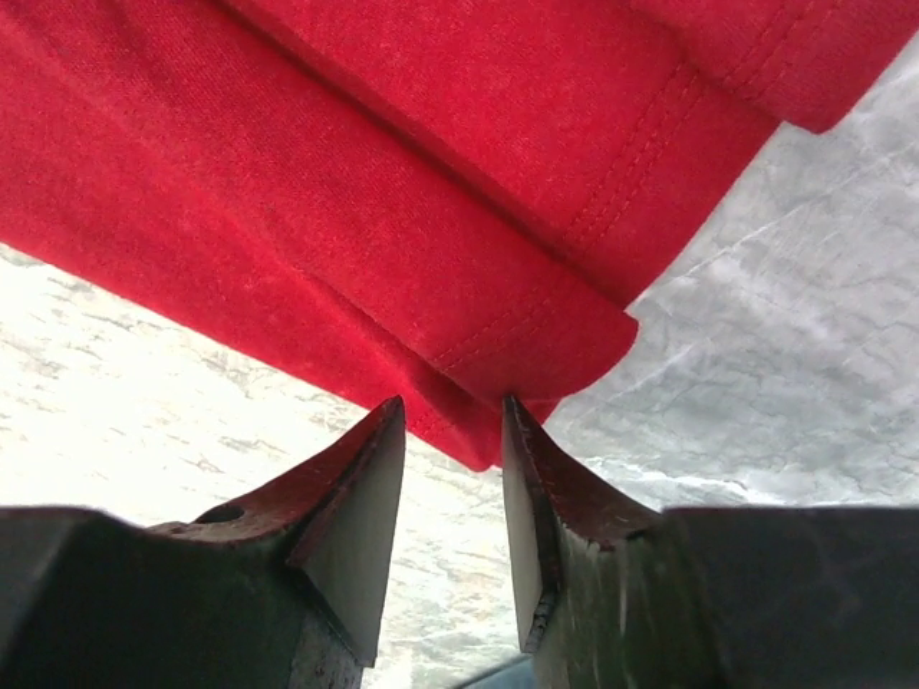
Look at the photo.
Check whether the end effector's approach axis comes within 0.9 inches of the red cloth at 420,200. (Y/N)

N

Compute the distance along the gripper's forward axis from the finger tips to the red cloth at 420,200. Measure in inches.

0.9 inches

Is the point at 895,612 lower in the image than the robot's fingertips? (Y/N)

Y

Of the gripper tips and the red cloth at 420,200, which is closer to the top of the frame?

the red cloth at 420,200

